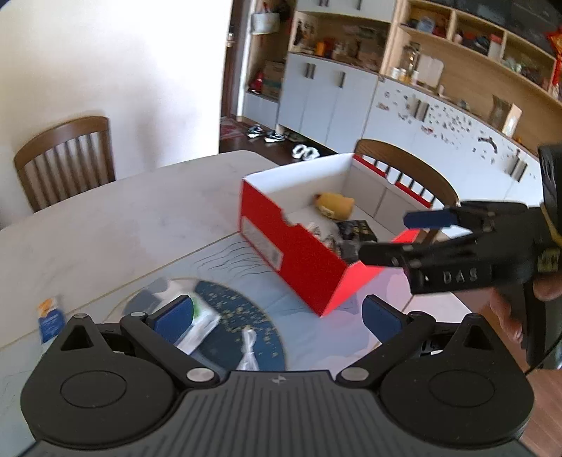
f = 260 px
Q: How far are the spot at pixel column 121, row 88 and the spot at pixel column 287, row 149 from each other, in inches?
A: 74.8
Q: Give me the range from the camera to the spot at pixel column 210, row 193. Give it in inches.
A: 20.8
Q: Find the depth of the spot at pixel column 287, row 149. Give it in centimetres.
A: 256.4
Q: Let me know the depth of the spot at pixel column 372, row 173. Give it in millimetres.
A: 503
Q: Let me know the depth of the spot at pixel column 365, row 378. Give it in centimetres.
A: 5.8
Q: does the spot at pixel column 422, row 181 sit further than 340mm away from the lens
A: Yes
